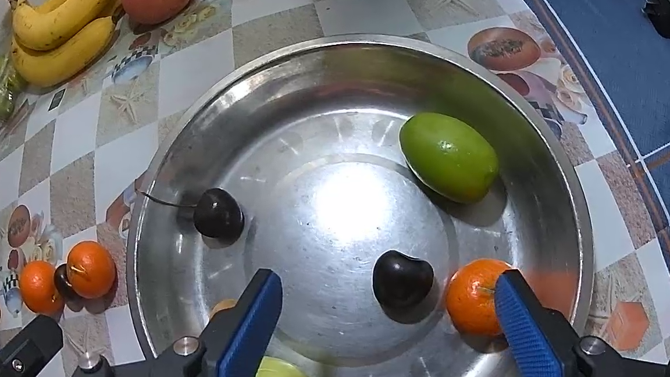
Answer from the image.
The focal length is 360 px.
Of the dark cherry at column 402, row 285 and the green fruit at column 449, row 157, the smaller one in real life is the dark cherry.
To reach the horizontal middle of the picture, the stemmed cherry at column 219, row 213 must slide right.
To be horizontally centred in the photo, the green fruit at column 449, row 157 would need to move left.
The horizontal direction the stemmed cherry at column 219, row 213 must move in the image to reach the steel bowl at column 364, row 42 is right.
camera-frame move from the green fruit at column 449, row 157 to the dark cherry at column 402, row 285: 0.9 inches to the left, 2.3 inches down and 0.4 inches back
